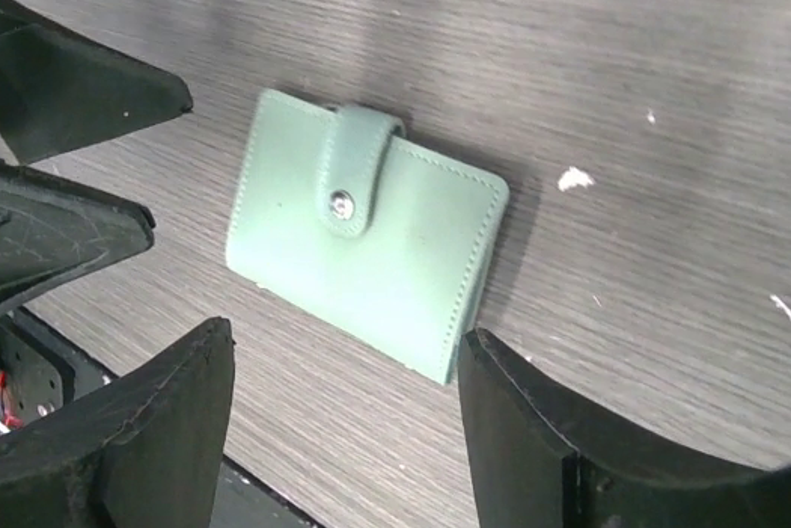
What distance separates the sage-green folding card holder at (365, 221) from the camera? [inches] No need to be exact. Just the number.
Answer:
9
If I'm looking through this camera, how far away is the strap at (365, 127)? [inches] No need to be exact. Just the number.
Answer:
9
